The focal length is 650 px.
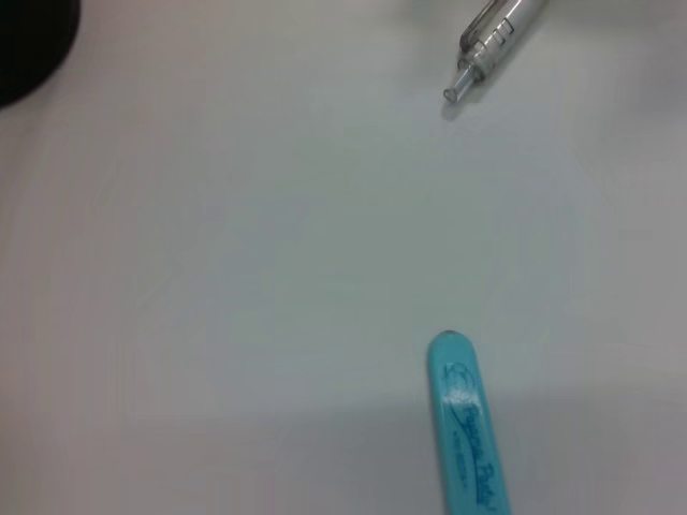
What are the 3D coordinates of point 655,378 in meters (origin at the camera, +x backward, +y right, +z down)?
(-0.201, 0.097, 0.036)

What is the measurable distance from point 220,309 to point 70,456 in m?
0.066

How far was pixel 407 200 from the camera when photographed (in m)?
0.221

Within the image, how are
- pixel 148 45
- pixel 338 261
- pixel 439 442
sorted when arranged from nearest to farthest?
pixel 439 442, pixel 338 261, pixel 148 45

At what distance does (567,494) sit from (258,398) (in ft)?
0.320

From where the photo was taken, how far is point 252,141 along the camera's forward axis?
0.231 metres

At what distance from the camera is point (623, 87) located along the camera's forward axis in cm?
22.4

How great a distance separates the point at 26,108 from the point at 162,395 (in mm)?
117

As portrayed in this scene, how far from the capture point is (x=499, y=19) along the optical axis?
22.2 cm

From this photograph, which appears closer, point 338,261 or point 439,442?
point 439,442

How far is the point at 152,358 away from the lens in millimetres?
215

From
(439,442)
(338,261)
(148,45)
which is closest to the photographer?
(439,442)

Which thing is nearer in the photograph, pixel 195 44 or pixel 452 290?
pixel 452 290

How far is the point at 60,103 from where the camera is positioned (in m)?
0.239

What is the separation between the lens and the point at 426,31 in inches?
9.29

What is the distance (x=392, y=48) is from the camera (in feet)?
0.772

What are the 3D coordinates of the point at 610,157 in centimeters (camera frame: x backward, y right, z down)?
(-21.8, 9.1, -3.4)

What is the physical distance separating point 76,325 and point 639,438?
0.595 ft

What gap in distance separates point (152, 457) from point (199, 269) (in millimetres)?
62

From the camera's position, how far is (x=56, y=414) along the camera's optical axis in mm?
213

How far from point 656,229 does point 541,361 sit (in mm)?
57

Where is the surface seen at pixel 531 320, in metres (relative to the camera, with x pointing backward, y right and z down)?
(-0.208, 0.062, 0.019)
